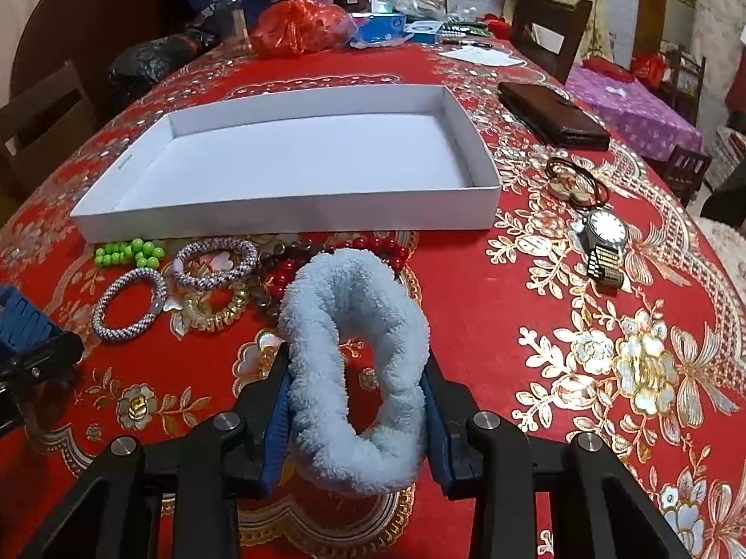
What's the range from the camera to the fluffy pale blue scrunchie?
Answer: Around 11.5 cm
What's the depth to the red plastic bag near (x=295, y=27)?
Answer: Around 62.6 cm
Tell me the distance from the viewpoint to the brown wallet.
Answer: Around 30.8 cm
Along the viewing direction, how far away is the shallow white box?
Answer: Around 30.1 cm
check: width of the fluffy pale blue scrunchie < 2 cm? Return a boolean.
Answer: False
